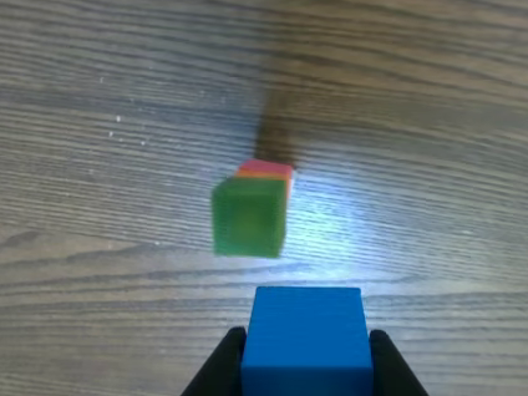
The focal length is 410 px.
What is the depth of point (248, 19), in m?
0.23
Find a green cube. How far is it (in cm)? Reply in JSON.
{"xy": [249, 198], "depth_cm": 15.6}
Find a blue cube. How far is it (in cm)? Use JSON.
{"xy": [308, 361], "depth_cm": 7.9}
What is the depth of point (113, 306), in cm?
28.2
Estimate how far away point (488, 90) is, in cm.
23.0
